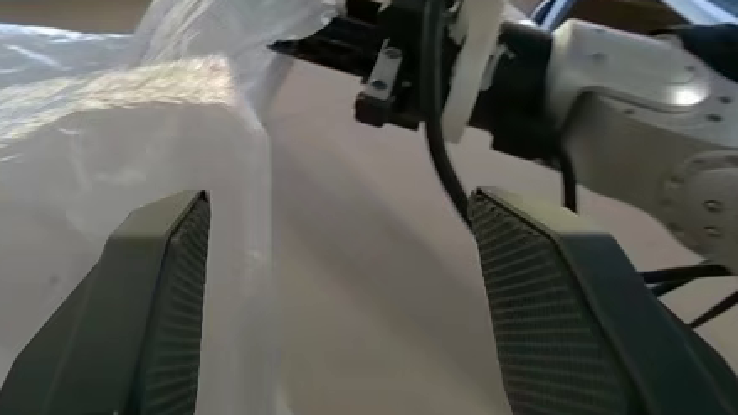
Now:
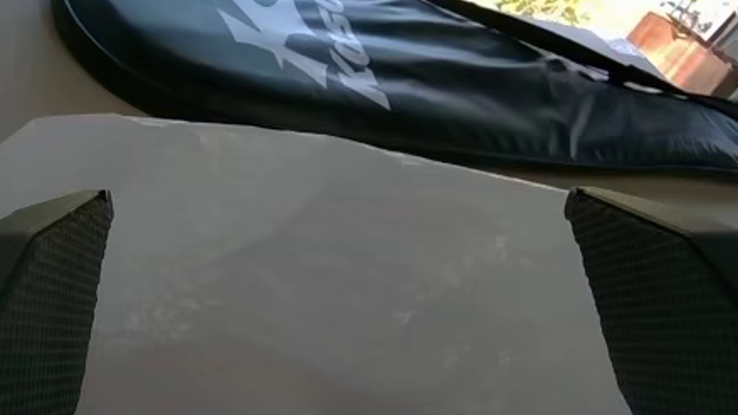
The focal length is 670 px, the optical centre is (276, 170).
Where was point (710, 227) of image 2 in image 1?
on the gripper
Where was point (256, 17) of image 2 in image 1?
out of view
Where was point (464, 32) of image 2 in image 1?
out of view
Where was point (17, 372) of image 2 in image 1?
on the gripper
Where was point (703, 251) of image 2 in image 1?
on the gripper
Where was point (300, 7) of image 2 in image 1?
out of view
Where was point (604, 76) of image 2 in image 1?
out of view
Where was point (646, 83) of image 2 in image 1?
out of view
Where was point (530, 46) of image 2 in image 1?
out of view
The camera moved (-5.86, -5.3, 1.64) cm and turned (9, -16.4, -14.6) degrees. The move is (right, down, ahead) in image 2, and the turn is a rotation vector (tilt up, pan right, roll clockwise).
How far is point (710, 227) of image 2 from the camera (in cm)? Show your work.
Same point in image 1: it moves with the camera, so can't triangulate
Estimated depth ≈ 8.0 cm
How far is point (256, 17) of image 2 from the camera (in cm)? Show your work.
Same point in image 1: out of view, so can't triangulate
Estimated depth ≈ 42.1 cm
